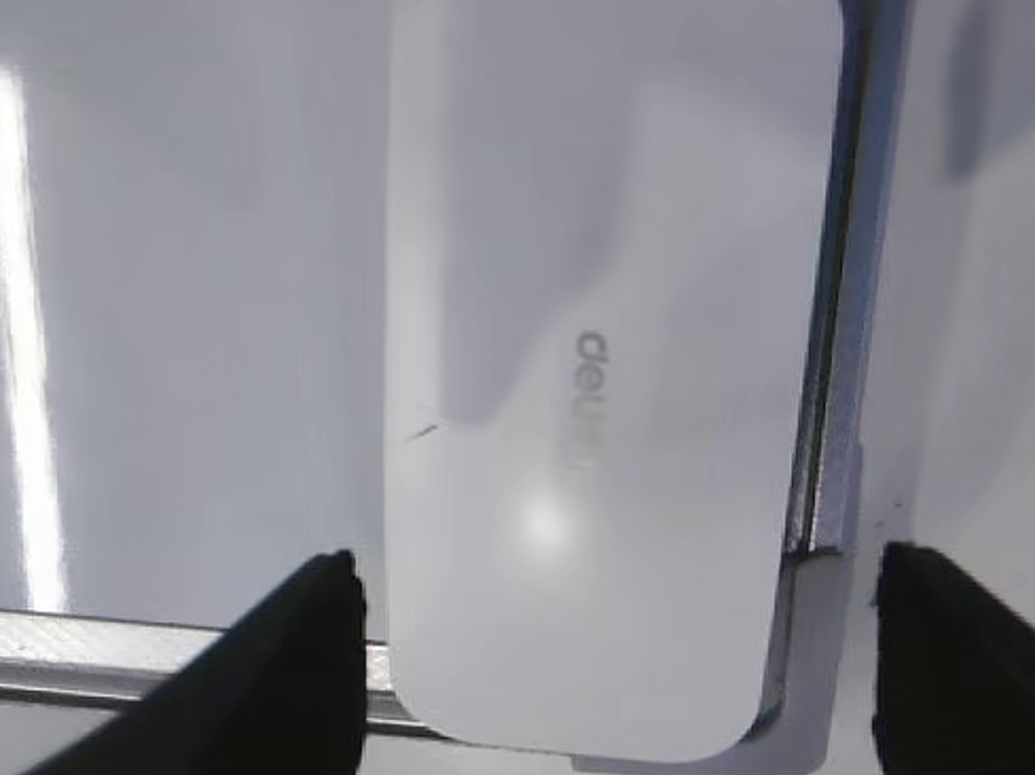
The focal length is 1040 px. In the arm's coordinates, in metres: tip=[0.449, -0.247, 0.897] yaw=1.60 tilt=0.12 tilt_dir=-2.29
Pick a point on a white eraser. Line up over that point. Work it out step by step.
White eraser: pixel (602, 333)
Where the gripper would land: (632, 484)
Offset right in the image ≈ -0.004 m
Offset up in the image ≈ 0.023 m
Image right, in the arm's axes = (cos(yaw), sin(yaw)) = (cos(1.60), sin(1.60)) = (-0.029, 1.000)
Image up, in the arm's axes = (-sin(yaw), cos(yaw)) = (-1.000, -0.029)
Move = offset right × image right + offset up × image up = -0.004 × (-0.029, 1.000) + 0.023 × (-1.000, -0.029) = (-0.023, -0.005) m
Goal = tip + move = (0.449, -0.247) + (-0.023, -0.005) = (0.426, -0.252) m
Length of the move = √((-0.023)² + (-0.005)²) = 0.024 m
Lined up already (within 0.02 m)? 0.024 ≥ 0.02, so no
